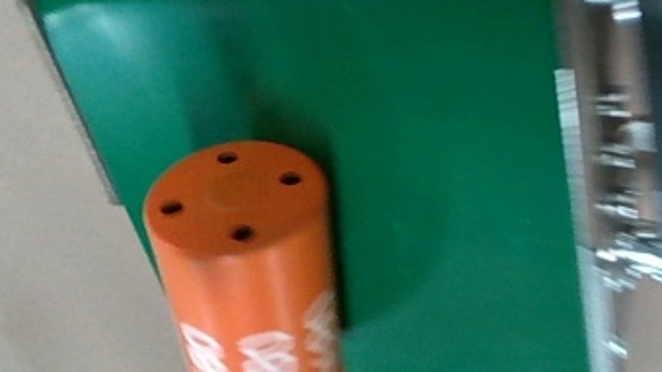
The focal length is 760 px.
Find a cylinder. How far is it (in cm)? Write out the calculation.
Position in the image: (252, 291)
Opposite edges: (171, 302), (336, 290)
Span in the image = sqrt((336 - 171)**2 + (302 - 290)**2) = 165 px
True span ~ 4.3 cm
Distance from the camera = focal length * true span / span in the image = 760 * 4.3 / 165 = 19.8 cm
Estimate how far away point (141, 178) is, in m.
0.232
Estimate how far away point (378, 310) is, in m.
0.227
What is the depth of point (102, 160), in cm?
23.4
